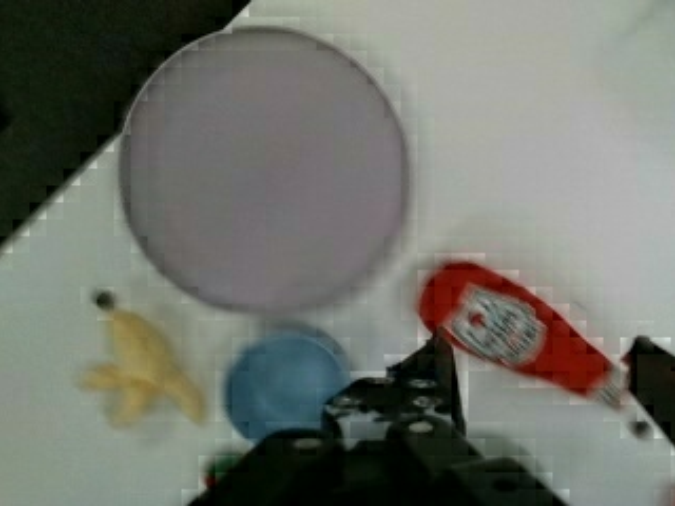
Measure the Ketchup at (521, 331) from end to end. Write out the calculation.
Real size ≈ 18.8 cm
Endpoints: (423, 283), (618, 380)
Size in the image = √((618 − 423)² + (380 − 283)²) = 218 px
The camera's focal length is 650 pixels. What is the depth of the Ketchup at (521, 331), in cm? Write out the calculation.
Distance from the camera = focal length × real size / size in the image = 650 × 18.8 / 218 = 56.1 cm
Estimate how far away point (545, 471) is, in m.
0.583
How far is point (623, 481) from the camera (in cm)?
58.4
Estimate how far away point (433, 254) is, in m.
0.583
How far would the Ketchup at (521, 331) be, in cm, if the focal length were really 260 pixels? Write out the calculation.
Distance from the camera = focal length × real size / size in the image = 260 × 18.8 / 218 = 22.4 cm
